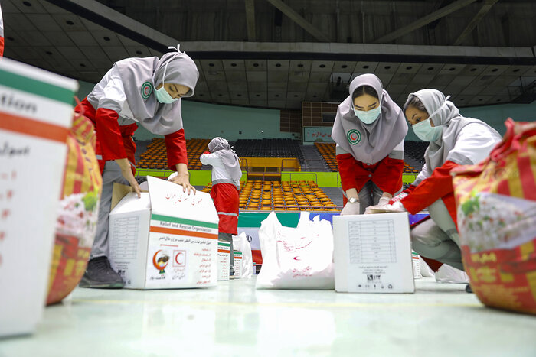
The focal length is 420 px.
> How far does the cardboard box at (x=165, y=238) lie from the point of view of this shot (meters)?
1.73 m.
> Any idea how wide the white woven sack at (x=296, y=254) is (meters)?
0.37 m.
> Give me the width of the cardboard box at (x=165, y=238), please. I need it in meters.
0.46 m.
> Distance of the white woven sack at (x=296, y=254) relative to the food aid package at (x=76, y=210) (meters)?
1.15 m.
